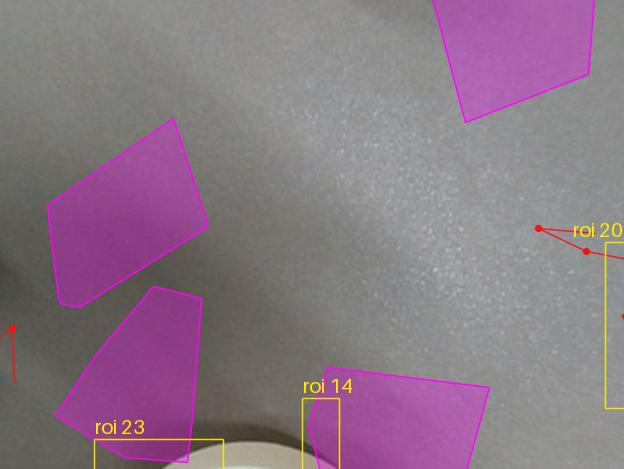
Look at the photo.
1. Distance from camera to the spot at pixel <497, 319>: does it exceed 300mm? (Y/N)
N
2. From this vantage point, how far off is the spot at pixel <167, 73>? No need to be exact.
156mm
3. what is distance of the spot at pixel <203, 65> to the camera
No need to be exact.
156mm
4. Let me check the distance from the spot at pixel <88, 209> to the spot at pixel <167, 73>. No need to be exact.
33mm
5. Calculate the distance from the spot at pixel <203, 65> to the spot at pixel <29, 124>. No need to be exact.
38mm
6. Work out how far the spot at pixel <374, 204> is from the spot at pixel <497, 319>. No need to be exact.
37mm
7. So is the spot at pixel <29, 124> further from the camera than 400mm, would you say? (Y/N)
N
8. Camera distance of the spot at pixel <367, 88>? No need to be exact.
158mm
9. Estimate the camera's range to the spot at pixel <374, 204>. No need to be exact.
159mm
